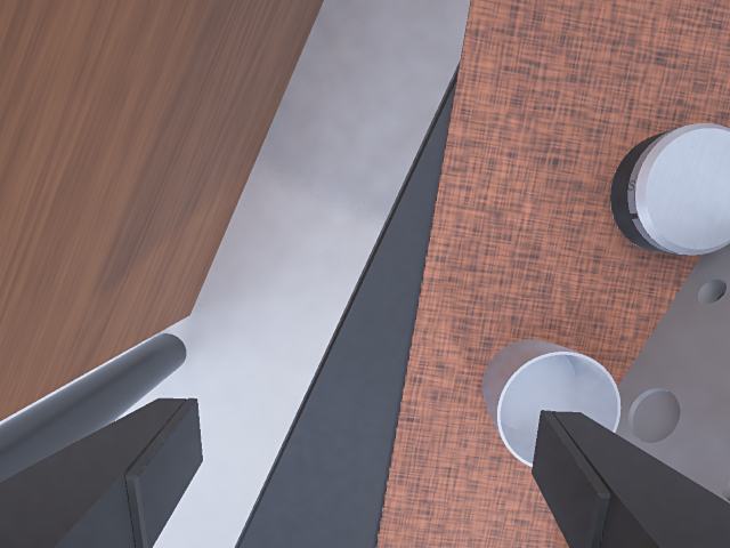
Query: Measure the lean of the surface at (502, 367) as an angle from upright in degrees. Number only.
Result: 6
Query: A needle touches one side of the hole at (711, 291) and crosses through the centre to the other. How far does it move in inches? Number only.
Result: 0.8
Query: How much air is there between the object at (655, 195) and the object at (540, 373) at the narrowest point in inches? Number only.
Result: 3.5
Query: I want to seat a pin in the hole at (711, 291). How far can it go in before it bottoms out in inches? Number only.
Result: 0.6
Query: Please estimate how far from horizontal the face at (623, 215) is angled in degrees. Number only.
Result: 90
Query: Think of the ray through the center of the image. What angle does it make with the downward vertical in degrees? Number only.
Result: 7
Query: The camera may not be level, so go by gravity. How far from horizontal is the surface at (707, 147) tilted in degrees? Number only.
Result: 0
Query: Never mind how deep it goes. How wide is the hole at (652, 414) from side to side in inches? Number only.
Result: 1.5
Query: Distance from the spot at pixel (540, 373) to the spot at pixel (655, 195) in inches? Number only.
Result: 5.6
